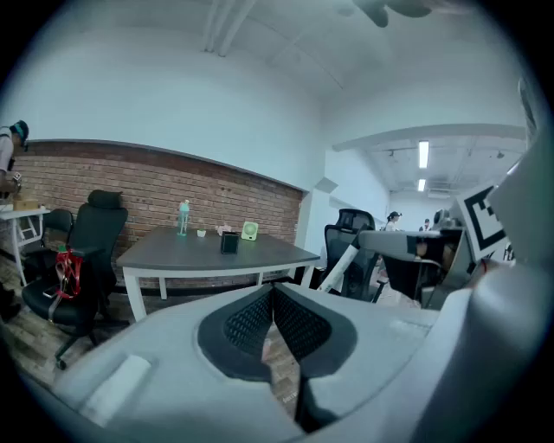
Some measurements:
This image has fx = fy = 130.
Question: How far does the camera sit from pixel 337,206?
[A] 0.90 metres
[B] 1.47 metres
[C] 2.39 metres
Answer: C

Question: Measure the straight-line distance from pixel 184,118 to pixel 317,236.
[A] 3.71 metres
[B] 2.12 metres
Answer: B

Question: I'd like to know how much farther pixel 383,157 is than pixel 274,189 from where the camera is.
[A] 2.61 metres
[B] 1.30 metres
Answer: B

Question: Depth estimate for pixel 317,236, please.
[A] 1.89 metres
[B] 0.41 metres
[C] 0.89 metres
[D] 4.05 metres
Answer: A

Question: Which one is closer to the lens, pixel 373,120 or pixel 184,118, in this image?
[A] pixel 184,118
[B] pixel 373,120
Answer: A

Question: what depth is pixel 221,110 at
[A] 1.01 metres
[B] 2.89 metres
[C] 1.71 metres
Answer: A

